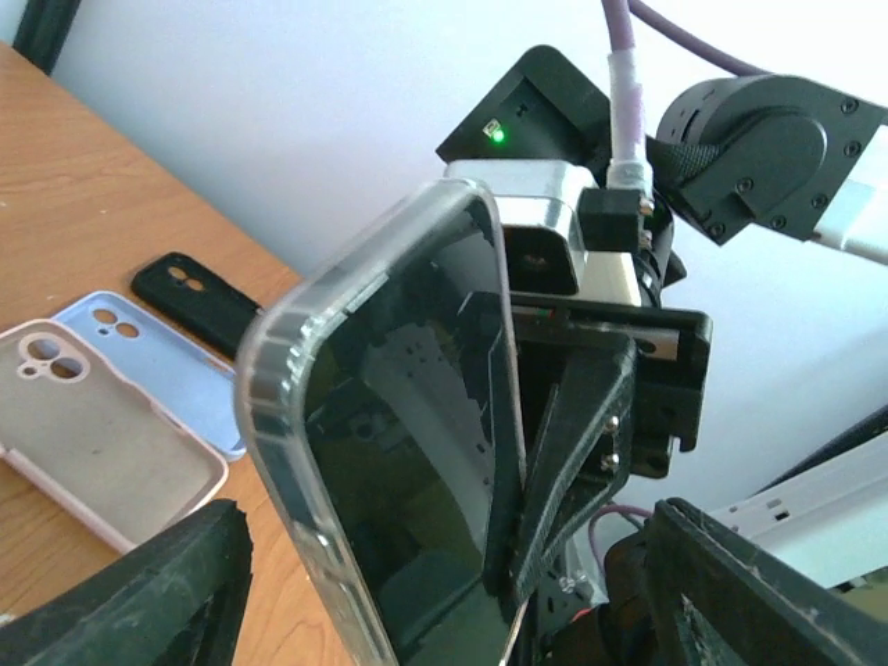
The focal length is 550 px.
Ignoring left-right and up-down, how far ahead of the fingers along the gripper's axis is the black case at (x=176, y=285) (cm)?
35.9

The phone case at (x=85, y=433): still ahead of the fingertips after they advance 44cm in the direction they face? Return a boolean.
False

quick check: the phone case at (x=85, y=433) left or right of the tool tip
left

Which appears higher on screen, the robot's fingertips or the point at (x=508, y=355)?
The point at (x=508, y=355)

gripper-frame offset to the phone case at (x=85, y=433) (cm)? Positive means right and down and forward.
-20.8, 11.0, 18.4

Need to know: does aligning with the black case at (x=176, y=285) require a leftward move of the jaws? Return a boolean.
True

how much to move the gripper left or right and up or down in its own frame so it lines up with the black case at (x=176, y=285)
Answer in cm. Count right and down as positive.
-22.8, 8.2

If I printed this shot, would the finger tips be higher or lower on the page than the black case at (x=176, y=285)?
Lower

